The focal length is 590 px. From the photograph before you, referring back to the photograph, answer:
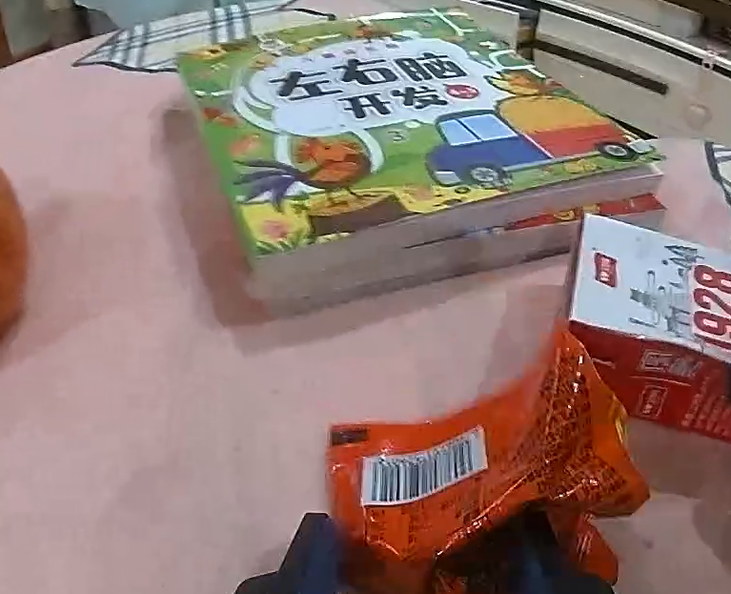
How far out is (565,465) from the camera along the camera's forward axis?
0.292 feet

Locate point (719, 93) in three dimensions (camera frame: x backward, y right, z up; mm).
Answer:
(-1008, 709, 448)

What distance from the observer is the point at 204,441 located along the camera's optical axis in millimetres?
144

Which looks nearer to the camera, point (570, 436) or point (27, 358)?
point (570, 436)

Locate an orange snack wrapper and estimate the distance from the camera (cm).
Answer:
[484, 477], 10.0 cm

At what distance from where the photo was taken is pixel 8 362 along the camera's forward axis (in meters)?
0.167

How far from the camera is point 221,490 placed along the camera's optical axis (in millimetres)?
133

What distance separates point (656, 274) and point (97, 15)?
222.4 cm

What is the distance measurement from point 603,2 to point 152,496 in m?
1.371

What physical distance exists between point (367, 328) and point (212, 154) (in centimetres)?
8.4

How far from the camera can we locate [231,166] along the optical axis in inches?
7.57

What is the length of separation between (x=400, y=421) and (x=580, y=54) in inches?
51.15

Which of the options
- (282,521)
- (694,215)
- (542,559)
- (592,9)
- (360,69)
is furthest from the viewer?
(592,9)

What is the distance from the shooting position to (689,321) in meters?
0.131

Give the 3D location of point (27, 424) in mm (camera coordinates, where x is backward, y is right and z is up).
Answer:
(-148, -100, -33)

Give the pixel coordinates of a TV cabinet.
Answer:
[684, 50]

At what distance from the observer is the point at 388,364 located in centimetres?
16.1

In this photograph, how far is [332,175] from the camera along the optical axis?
0.189 metres
